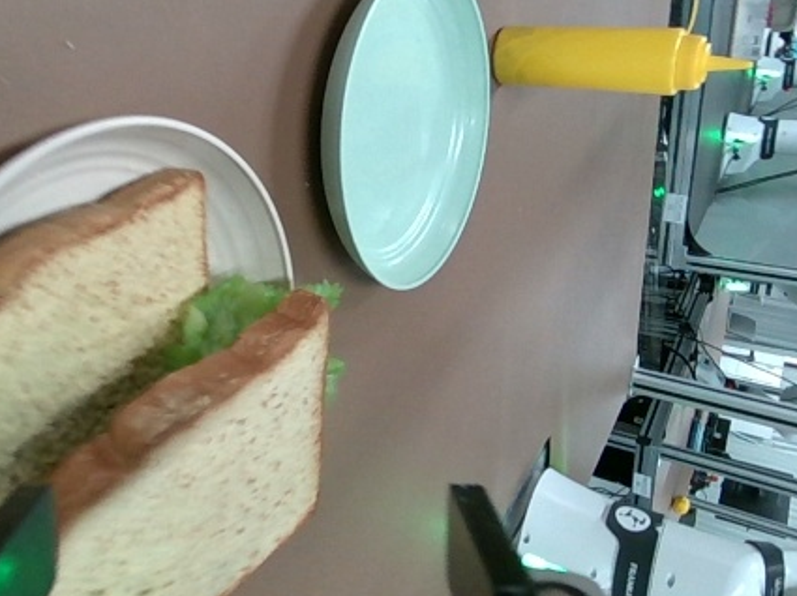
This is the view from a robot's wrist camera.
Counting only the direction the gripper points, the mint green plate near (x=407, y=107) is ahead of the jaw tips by 310 millimetres.
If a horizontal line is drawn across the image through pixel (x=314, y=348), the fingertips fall below it.
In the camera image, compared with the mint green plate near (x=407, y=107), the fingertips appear lower.
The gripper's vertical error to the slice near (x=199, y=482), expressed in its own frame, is 24 millimetres down.
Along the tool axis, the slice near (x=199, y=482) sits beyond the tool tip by 63 millimetres.
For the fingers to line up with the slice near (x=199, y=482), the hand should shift 21 millimetres left.
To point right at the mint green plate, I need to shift 79 millimetres right and 113 millimetres up.
